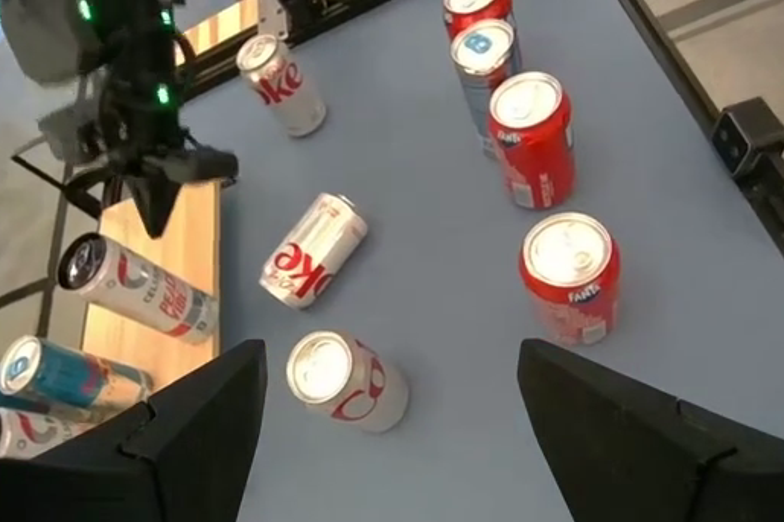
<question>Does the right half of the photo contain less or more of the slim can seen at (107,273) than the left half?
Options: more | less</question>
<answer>less</answer>
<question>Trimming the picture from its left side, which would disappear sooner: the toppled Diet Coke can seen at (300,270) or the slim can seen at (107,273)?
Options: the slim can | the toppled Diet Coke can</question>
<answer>the slim can</answer>
